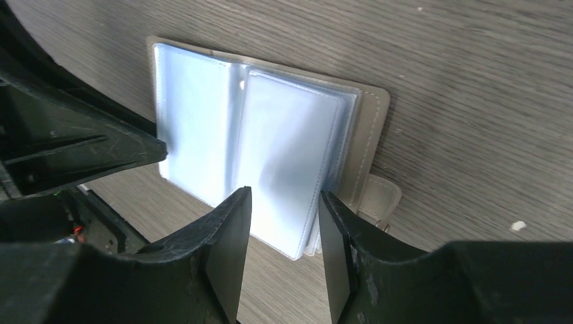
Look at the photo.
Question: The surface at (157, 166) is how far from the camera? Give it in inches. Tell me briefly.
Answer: Maybe 9.4 inches.

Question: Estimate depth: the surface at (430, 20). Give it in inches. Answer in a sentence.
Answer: The camera is 4.4 inches from the surface at (430, 20).

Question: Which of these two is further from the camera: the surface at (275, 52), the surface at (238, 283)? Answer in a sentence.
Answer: The surface at (275, 52) is deeper.

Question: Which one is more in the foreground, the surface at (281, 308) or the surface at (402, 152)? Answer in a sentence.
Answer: The surface at (402, 152) sits closer.

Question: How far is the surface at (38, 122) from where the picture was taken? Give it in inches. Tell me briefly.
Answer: 6.2 inches, roughly.

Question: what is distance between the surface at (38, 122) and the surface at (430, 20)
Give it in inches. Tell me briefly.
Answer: Somewhere around 7.8 inches.

